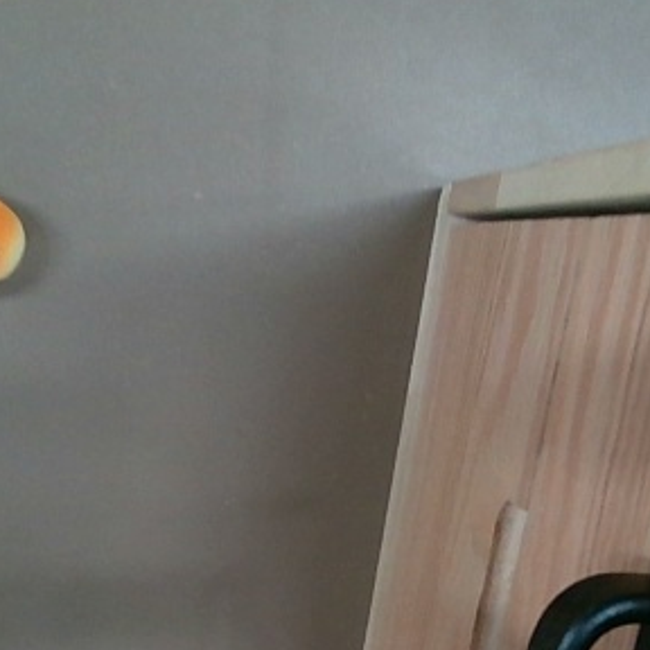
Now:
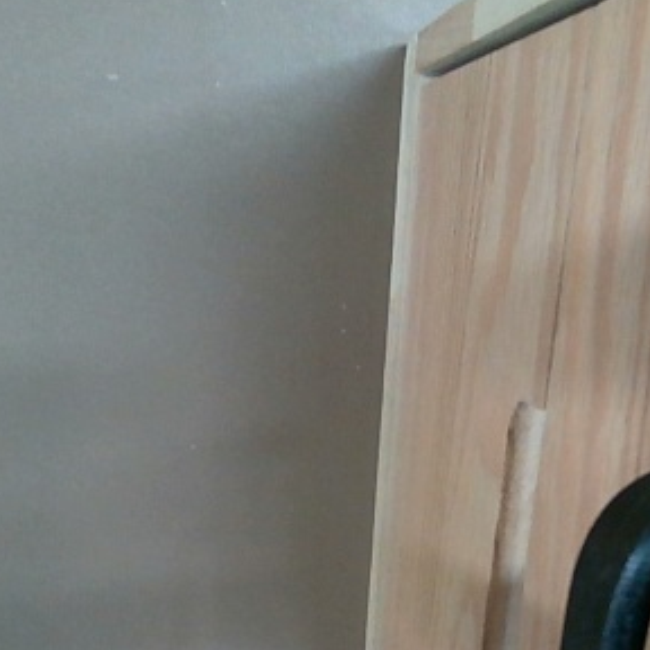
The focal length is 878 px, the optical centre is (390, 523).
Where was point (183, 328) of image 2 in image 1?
[231, 402]
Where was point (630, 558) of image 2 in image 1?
[566, 635]
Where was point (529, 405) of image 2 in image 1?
[514, 504]
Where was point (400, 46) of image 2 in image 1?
[436, 189]
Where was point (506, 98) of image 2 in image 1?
[517, 261]
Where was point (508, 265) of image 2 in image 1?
[508, 391]
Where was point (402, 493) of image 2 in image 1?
[403, 559]
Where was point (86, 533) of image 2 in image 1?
[127, 568]
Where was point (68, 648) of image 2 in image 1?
out of view
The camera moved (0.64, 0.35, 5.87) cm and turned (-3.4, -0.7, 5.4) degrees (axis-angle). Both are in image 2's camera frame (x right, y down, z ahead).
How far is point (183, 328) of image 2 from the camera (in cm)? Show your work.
Same point in image 1: (231, 402)
Lens distortion: small
With the camera's turn undone = (231, 402) rotated by (3.4, 0.7, -5.4) degrees = (227, 364)
Parallax in x = 227 − 183 = 44 px
Pixels from centre = 227 − 390 = -163 px
Depth = (focal length × move right − pixels from centre × move ahead) ÷ parallax = (878 × 0.64 − (-163) × 5.87) ÷ 44 = (561.92 − (-956.81)) ÷ 44 = 1518.73 ÷ 44 = 34.5 cm
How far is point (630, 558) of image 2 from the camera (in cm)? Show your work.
Same point in image 1: (566, 635)
Lens distortion: small
With the camera's turn undone = (566, 635) rotated by (3.4, 0.7, -5.4) degrees = (584, 565)
Parallax in x = 584 − 630 = -46 px
Pixels from centre = 584 − 390 = 194 px
Depth = (focal length × move right − pixels from centre × move ahead) ÷ parallax = (878 × 0.64 − 194 × 5.87) ÷ (-46) = (561.92 − 1138.78) ÷ (-46) = -576.86 ÷ (-46) = 12.5 cm
